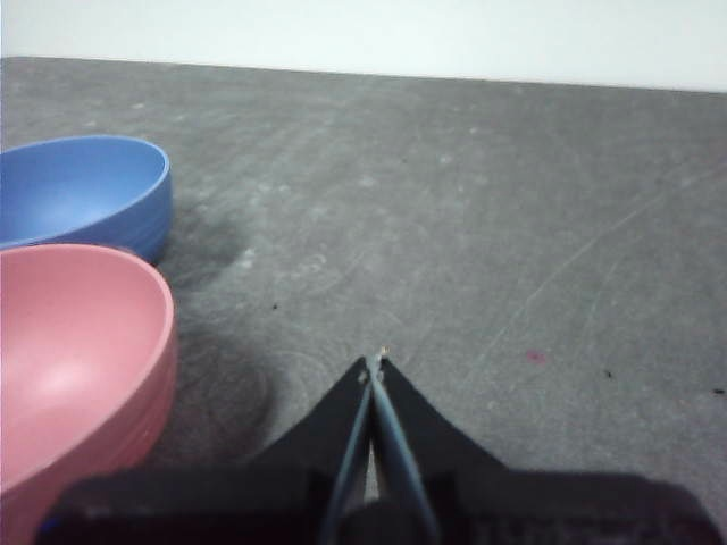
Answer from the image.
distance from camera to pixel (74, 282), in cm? 26.0 centimetres.
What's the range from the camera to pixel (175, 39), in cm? 84.0 centimetres.
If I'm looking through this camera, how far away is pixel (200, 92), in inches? 28.2 inches.
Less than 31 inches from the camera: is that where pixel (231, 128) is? Yes.
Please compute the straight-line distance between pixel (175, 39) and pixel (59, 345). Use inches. 28.5 inches.
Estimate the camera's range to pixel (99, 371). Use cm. 26.6 centimetres.
